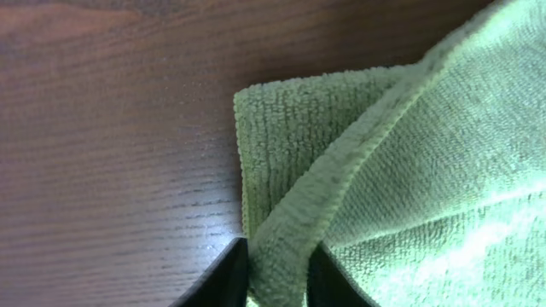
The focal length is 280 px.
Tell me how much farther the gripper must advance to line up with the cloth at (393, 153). Approximately 1.8 centimetres
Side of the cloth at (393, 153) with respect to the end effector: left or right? Right
